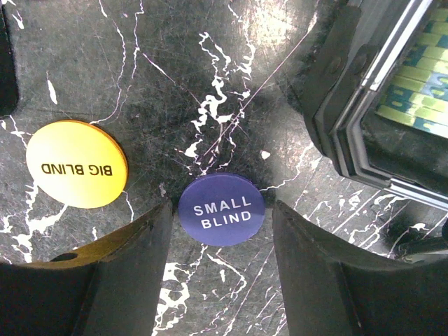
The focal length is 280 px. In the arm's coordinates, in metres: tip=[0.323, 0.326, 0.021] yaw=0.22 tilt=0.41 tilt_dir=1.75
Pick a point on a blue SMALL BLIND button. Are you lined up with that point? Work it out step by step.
Blue SMALL BLIND button: pixel (221, 210)
Spot straight below the gripper: (221, 207)
Gap right in the image ≈ 0.000 m
Gap up in the image ≈ 0.001 m
Image right, in the arm's axes = (cos(yaw), sin(yaw)) = (cos(0.22), sin(0.22)) = (0.976, 0.218)
Image up, in the arm's axes = (-sin(yaw), cos(yaw)) = (-0.218, 0.976)
Move = gap right × image right + gap up × image up = 0.000 × (0.976, 0.218) + 0.001 × (-0.218, 0.976) = (0.000, 0.001) m
Target = tip + move = (0.323, 0.326) + (0.000, 0.001) = (0.323, 0.327) m
Length of the move = √(0.000² + 0.001²) = 0.001 m
Lined up (within 0.02 m)? 0.001 < 0.02, so yes
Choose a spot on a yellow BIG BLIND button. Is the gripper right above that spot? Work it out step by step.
Yellow BIG BLIND button: pixel (77, 164)
Spot straight below the gripper: (221, 207)
Gap right in the image ≈ -0.072 m
Gap up in the image ≈ 0.027 m
Image right, in the arm's axes = (cos(yaw), sin(yaw)) = (cos(0.22), sin(0.22)) = (0.976, 0.218)
Image up, in the arm's axes = (-sin(yaw), cos(yaw)) = (-0.218, 0.976)
Move = gap right × image right + gap up × image up = -0.072 × (0.976, 0.218) + 0.027 × (-0.218, 0.976) = (-0.076, 0.011) m
Target = tip + move = (0.323, 0.326) + (-0.076, 0.011) = (0.247, 0.337) m
Length of the move = √((-0.076)² + 0.011²) = 0.077 m
Lined up (within 0.02 m)? 0.077 ≥ 0.02, so no
